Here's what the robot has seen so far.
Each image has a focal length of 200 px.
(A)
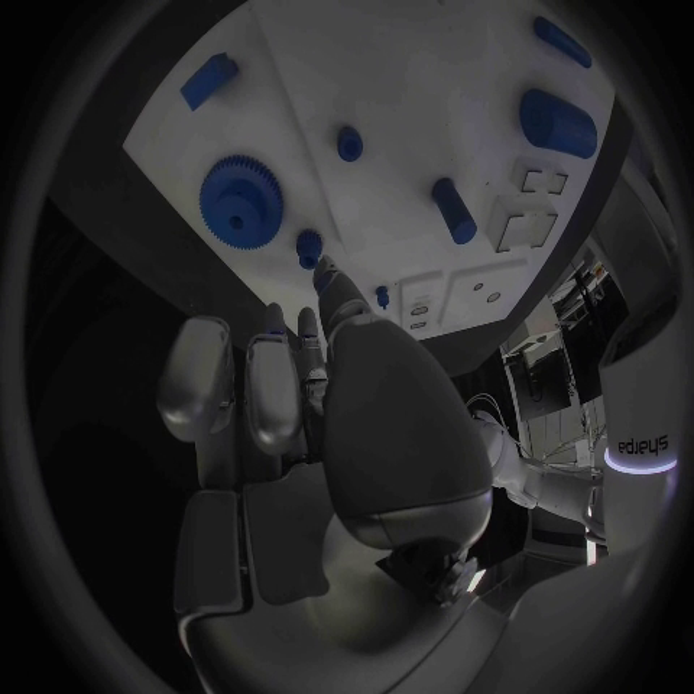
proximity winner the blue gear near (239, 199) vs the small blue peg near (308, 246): blue gear
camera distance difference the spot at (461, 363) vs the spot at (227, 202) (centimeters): 43.2
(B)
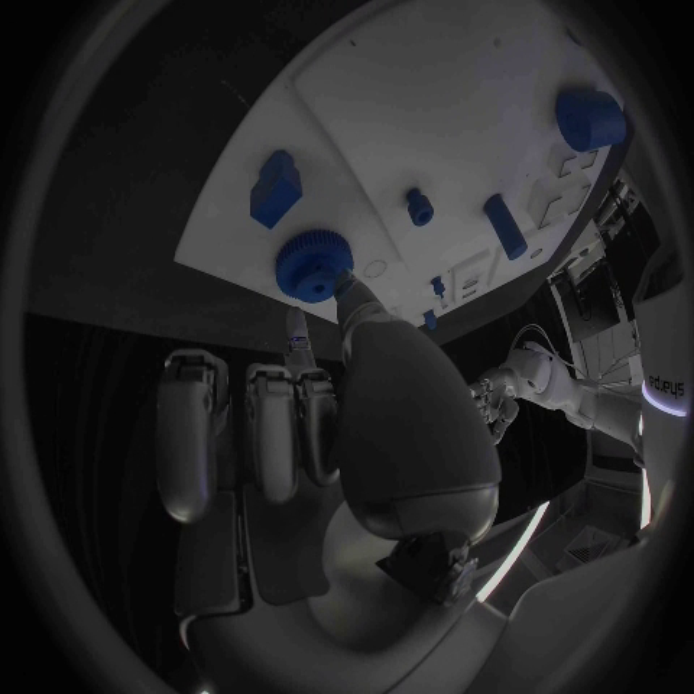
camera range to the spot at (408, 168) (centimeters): 8.1
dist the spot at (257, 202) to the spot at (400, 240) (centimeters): 10.0
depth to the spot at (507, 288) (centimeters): 33.1
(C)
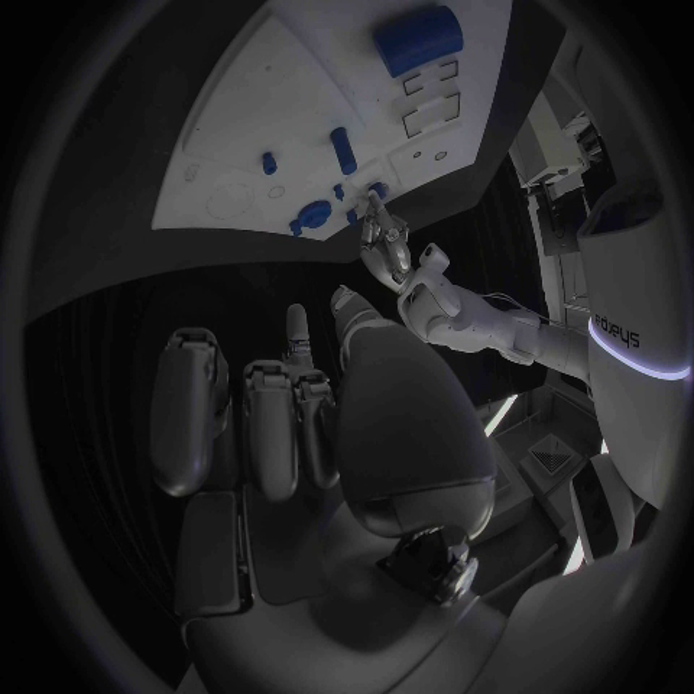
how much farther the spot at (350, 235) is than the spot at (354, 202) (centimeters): 18.3
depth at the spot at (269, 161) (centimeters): 14.6
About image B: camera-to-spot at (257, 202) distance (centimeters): 7.1
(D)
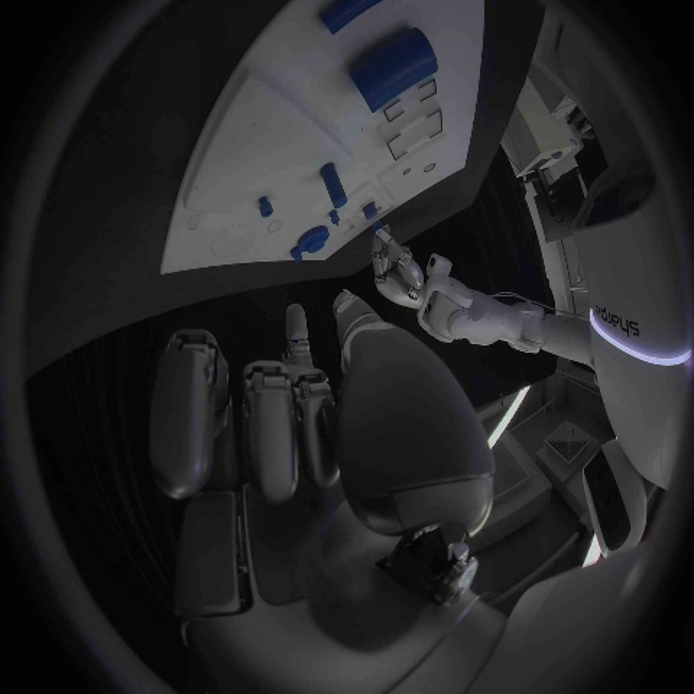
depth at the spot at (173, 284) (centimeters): 21.9
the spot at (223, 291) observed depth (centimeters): 35.3
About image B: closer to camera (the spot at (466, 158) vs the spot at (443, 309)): spot at (466, 158)
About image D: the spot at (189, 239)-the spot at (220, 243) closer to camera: spot at (189, 239)
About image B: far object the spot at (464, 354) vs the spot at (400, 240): spot at (464, 354)
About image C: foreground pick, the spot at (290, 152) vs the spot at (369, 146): spot at (290, 152)
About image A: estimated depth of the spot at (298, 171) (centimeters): 11.0
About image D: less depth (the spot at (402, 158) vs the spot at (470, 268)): spot at (402, 158)
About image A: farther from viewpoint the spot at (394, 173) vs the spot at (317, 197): spot at (317, 197)
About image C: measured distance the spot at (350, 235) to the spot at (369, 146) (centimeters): 33.3
